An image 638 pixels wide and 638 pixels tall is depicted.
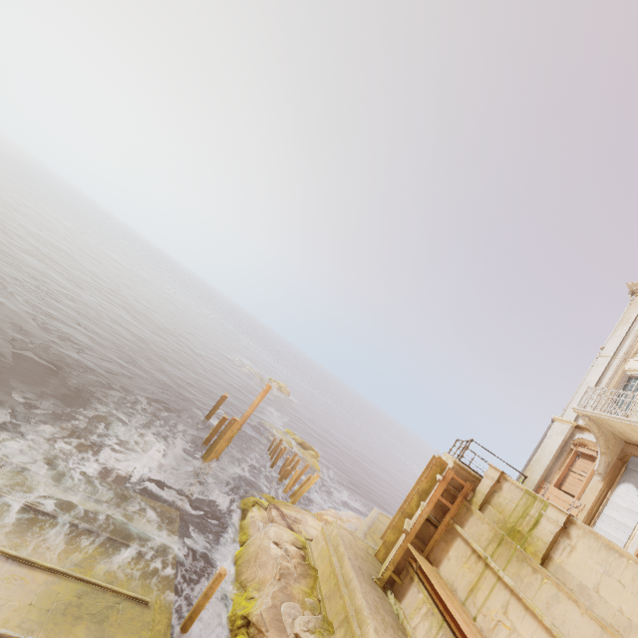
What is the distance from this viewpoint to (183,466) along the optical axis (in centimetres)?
1734

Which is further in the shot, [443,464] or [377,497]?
[377,497]

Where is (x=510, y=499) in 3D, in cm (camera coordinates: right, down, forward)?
(606, 571, 1007)

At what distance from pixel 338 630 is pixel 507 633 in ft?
15.3

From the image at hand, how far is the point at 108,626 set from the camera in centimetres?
750

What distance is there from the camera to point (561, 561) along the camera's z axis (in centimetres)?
805

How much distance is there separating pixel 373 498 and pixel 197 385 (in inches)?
908

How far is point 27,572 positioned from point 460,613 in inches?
433

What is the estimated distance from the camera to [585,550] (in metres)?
7.80

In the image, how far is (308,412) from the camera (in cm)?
5969

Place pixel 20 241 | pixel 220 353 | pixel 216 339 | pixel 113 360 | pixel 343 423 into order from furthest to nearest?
pixel 343 423, pixel 216 339, pixel 220 353, pixel 20 241, pixel 113 360

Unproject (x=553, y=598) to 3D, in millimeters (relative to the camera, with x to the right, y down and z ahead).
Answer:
(5629, 6704, 7648)

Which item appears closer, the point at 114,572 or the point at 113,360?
the point at 114,572

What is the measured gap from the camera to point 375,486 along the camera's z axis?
41.4 metres

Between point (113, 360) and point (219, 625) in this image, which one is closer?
point (219, 625)

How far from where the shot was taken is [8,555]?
295 inches

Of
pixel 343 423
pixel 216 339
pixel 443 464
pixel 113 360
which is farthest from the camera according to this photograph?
pixel 343 423

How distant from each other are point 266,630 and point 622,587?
8752 millimetres

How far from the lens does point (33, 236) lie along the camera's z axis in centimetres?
4197

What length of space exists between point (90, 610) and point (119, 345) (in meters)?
23.2

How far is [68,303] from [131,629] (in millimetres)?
28350

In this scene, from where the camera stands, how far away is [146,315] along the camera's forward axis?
43.7 m

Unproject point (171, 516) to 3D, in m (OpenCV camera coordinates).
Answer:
(-5.62, 7.57, 12.20)
